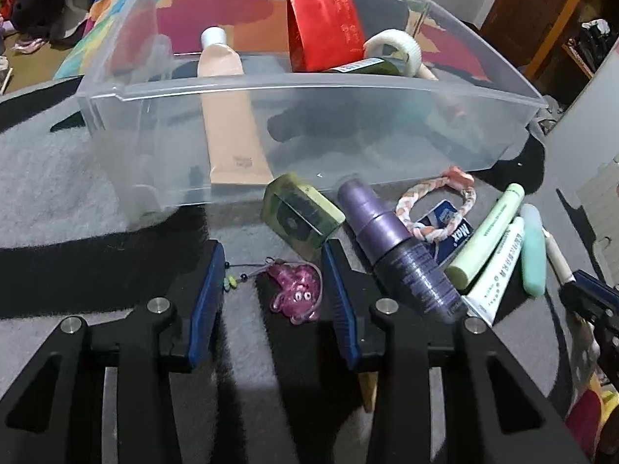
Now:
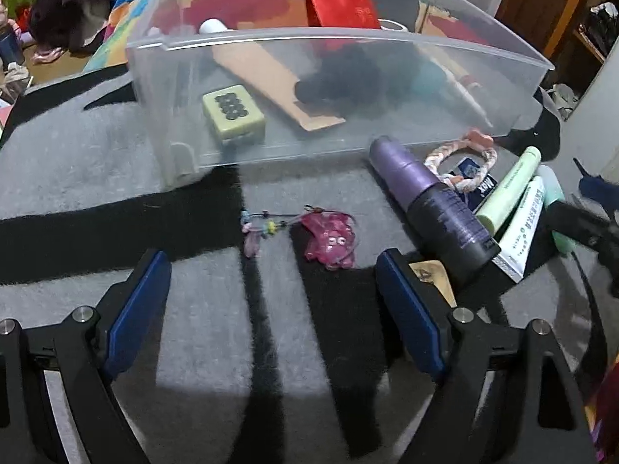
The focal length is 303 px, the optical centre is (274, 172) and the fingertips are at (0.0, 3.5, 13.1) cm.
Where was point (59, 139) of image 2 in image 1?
[25, 164]
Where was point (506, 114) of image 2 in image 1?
[492, 143]
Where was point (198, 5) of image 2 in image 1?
[179, 5]
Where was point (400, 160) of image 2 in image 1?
[370, 210]
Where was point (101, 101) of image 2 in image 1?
[68, 122]
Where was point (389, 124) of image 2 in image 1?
[363, 161]
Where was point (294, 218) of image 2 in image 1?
[260, 268]
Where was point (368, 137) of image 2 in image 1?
[338, 177]
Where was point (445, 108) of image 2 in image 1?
[427, 139]
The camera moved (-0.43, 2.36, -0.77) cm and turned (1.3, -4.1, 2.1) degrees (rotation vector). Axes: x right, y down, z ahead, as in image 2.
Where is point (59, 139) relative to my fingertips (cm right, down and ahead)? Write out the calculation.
In image 1: (25, 164)
Lens distortion: too large to triangulate
Depth ≈ 15.3 cm
Right of the camera ≈ -13.4 cm
Down from the camera ≈ -2.0 cm
From the fingertips = (right, down, depth) - fingertips = (-13.4, -2.0, 15.3) - (0.0, 3.5, 13.1) = (-13.4, -5.5, 2.2) cm
Is that point where the fingertips would close? no
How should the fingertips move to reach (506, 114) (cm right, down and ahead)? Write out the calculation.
In image 1: (492, 143)
Lens distortion: too large to triangulate
Depth ≈ 16.6 cm
Right of the camera ≈ 16.5 cm
Down from the camera ≈ -4.1 cm
From the fingertips = (right, down, depth) - fingertips = (16.5, -4.1, 16.6) - (0.0, 3.5, 13.1) = (16.5, -7.6, 3.5) cm
Is that point where the fingertips would close? no
